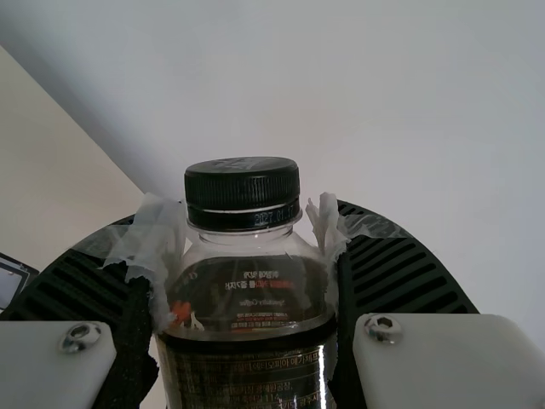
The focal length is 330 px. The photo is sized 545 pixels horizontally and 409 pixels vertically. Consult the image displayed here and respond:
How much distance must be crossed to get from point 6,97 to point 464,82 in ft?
1.813

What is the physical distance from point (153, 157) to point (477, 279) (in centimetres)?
83.3

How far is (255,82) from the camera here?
0.441 metres

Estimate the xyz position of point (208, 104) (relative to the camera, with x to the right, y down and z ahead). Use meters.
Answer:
(-0.092, -0.135, 0.473)

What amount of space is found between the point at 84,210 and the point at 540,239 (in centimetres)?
85.9

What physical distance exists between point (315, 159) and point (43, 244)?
39.8 centimetres

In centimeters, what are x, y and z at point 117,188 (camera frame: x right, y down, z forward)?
(-24.4, -1.6, 52.3)

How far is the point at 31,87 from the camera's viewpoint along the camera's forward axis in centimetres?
39.4

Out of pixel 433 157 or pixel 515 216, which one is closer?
pixel 433 157

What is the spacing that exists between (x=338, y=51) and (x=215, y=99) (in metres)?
0.177

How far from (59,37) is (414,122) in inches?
18.87

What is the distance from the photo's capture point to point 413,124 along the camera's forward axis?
485mm

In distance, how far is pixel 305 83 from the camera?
441mm

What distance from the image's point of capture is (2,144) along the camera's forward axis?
14.06 inches

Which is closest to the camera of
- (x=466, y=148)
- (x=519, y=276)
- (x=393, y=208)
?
(x=466, y=148)

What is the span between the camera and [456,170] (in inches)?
21.62

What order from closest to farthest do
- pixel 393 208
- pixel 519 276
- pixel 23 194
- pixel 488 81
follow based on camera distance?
pixel 23 194
pixel 488 81
pixel 393 208
pixel 519 276

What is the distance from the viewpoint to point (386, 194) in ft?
1.977

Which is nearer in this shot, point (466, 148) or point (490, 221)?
point (466, 148)

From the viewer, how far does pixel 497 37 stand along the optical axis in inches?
15.34

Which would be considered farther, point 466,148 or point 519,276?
point 519,276

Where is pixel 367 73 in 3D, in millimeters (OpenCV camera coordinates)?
(123, -162, 427)

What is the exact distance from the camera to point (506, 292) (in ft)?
3.005
